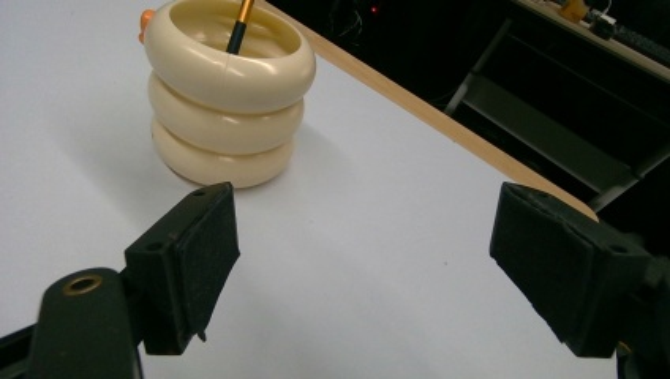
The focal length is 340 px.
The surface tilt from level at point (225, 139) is 84°.
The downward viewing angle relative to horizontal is 43°.
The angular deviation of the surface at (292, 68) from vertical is 46°.
